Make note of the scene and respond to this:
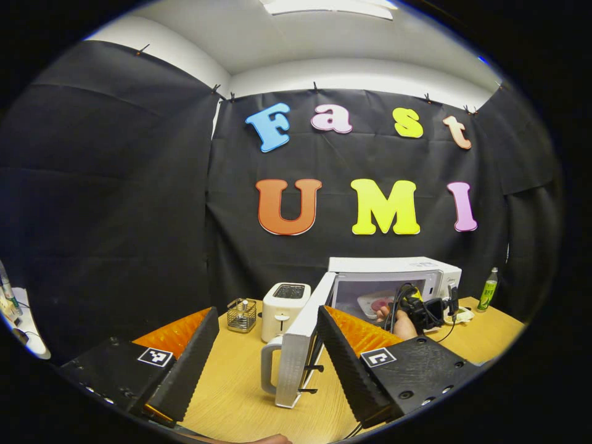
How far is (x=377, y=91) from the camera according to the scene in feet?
2.96

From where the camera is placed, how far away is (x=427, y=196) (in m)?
0.82

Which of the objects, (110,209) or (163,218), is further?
(163,218)

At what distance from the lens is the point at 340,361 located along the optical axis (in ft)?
0.27

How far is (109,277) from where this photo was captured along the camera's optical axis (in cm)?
45.2

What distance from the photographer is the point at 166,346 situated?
2.73 inches

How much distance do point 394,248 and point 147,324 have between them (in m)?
1.18

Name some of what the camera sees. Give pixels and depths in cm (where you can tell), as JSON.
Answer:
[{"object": "white toaster", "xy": [283, 308], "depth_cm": 44.4}, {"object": "pale wooden table", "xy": [239, 394]}]

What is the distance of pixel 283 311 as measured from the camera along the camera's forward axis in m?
0.44

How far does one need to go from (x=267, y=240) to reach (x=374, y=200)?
1.805 ft

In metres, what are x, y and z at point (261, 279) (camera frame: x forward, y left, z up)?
(0.896, 0.160, -0.314)

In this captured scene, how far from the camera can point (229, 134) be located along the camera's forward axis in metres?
1.01

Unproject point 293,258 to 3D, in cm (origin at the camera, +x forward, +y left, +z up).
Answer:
(89.4, 0.8, -18.9)

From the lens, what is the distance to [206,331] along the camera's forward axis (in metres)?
0.10

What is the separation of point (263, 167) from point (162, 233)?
60.9cm

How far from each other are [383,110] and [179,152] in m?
1.15

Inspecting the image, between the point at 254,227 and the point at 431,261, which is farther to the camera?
the point at 254,227

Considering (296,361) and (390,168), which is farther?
(390,168)
